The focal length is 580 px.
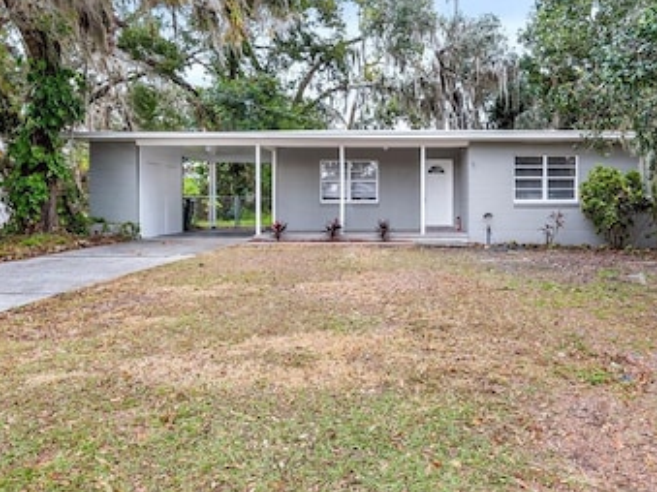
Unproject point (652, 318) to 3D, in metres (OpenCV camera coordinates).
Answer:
(3.30, 0.75, 5.62)

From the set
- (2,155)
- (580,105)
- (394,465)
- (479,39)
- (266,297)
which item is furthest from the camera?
(479,39)

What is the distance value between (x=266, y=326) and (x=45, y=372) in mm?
1808

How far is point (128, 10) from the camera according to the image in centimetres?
1290

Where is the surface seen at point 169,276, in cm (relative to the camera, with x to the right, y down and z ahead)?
(-217, 39, 868)

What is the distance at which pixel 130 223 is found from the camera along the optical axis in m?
14.4

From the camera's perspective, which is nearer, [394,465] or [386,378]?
[394,465]

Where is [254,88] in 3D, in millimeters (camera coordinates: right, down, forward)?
(-2163, -4833, 17836)

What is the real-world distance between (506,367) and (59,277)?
22.1ft

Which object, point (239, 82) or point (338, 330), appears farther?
point (239, 82)

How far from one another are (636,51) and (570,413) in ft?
10.6

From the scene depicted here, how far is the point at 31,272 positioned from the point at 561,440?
8465 millimetres

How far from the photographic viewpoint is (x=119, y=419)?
3.58 meters

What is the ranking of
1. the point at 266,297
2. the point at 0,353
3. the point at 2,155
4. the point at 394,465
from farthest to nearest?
the point at 2,155 → the point at 266,297 → the point at 0,353 → the point at 394,465

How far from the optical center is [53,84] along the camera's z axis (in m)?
12.4

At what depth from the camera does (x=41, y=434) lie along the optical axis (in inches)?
135

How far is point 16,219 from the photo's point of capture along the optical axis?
41.8 feet

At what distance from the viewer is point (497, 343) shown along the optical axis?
15.9ft

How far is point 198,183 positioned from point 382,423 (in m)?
20.0

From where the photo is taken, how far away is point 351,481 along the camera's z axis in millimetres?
2764

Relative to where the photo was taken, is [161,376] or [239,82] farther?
[239,82]

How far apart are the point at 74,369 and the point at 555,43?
33.1 feet

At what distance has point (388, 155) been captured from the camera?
14542mm
